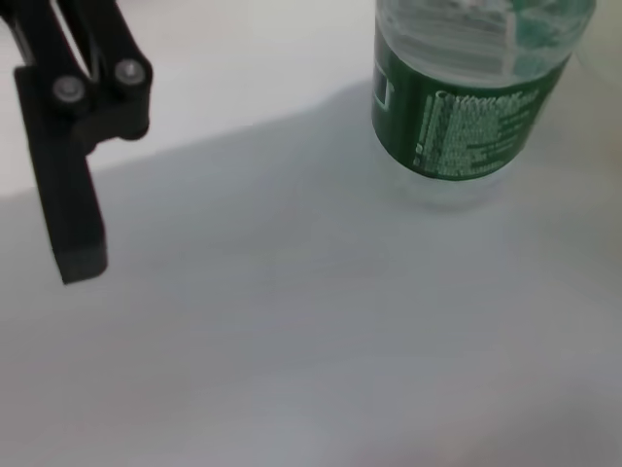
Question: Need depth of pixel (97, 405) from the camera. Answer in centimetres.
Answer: 21.5 centimetres

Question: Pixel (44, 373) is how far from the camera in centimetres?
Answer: 22.1 centimetres

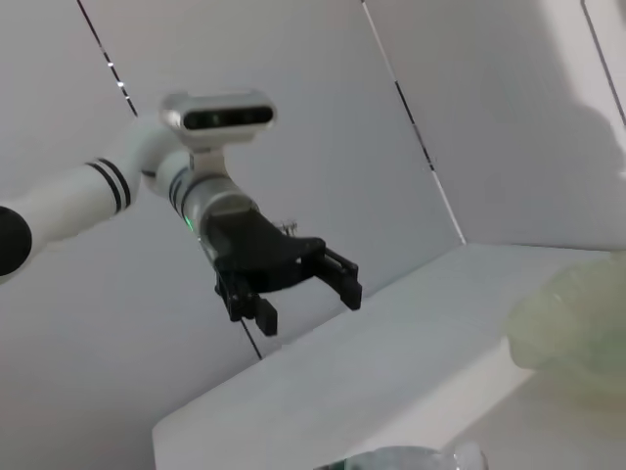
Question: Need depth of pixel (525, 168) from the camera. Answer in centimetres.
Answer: 81.3 centimetres

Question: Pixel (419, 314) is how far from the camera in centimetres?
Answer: 82.2 centimetres

